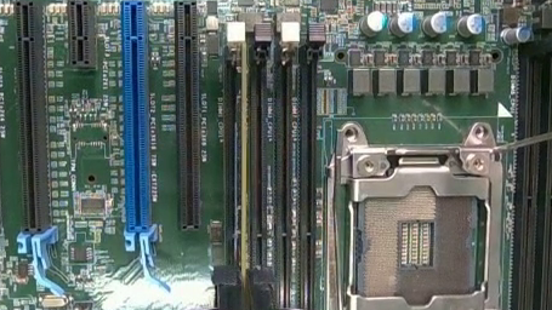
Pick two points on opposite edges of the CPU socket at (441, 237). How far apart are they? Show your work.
True size ≈ 6.8 cm
Edge pixels: (348, 238), (502, 237)
Size in pixels = √((502 − 348)² + (238 − 237)²) = 154 px
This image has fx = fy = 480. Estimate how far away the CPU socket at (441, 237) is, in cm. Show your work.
Distance from the camera = focal length × true size / size in pixels = 480 × 6.8 / 154 = 21.2 cm
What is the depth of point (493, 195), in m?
0.202
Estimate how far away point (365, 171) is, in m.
0.197
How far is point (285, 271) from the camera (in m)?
0.200
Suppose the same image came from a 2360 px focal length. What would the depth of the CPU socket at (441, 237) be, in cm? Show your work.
Distance from the camera = focal length × true size / size in pixels = 2360 × 6.8 / 154 = 104.2 cm
